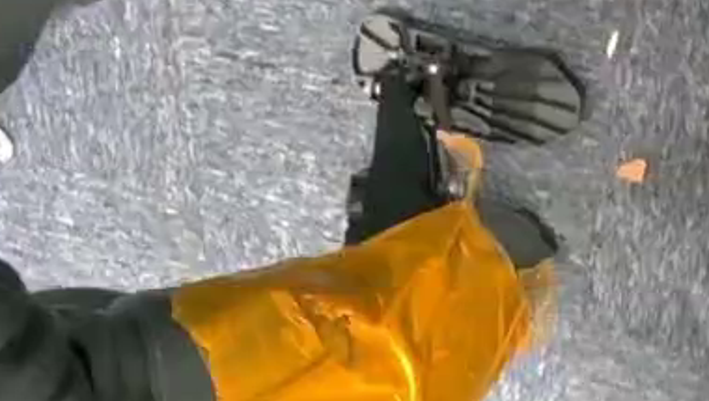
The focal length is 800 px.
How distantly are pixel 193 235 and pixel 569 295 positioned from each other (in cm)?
49.7

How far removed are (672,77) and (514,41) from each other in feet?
0.50

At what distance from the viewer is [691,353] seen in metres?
0.81

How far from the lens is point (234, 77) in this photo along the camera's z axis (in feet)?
3.04

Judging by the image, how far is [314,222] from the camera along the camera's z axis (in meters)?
0.98

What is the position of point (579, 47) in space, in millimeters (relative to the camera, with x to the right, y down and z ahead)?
(204, -139, 701)

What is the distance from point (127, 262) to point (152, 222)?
9.4 cm

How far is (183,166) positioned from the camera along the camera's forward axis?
3.410ft

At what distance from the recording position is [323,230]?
3.226 feet

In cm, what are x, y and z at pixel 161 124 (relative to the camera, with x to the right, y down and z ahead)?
(-22.2, -9.5, 102.3)

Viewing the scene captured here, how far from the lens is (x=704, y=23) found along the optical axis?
63.1cm

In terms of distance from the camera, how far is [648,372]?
849mm

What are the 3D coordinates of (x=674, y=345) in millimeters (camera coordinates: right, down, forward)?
(336, 156, 815)

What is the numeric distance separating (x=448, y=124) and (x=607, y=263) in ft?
0.73

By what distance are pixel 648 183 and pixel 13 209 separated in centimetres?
90.4

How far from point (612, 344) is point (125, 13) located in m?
0.66

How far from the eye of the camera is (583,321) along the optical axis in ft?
2.82

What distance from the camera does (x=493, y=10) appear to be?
0.73 m
